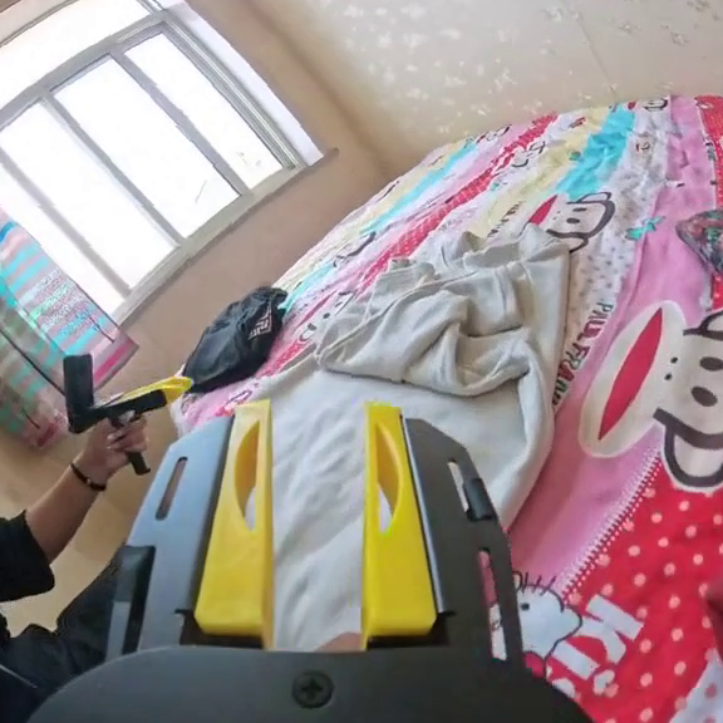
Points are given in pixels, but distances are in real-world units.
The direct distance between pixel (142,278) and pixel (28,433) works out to 0.88 m.
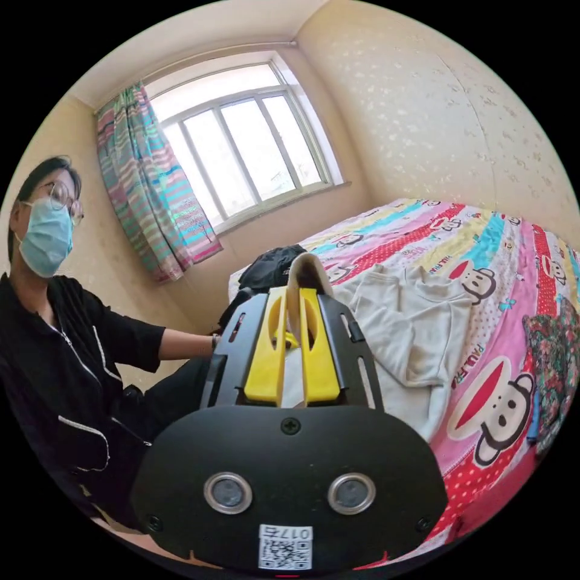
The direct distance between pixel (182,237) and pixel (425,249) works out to 1.43 m.
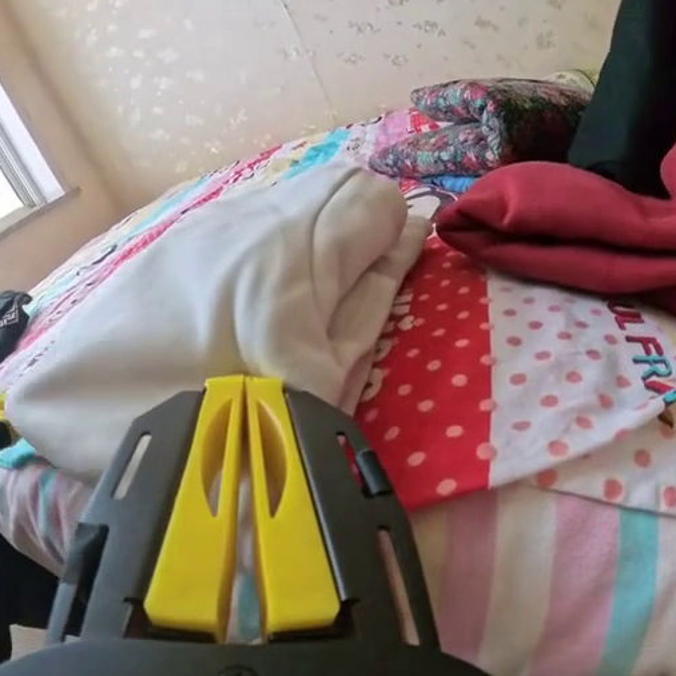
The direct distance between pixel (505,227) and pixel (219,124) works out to 1.68 m.
